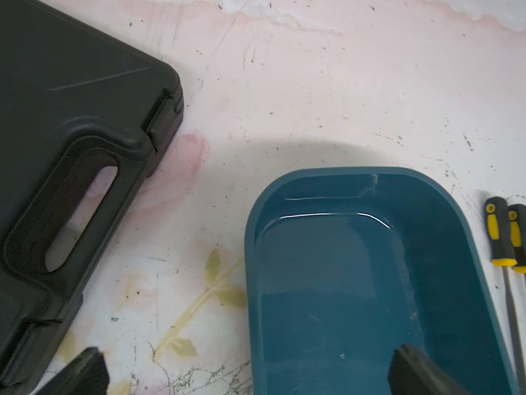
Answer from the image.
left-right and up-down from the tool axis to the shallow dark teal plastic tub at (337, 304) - 7cm right, then 10cm down
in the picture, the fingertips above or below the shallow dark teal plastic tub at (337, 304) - below
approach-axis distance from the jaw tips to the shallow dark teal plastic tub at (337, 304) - 12cm
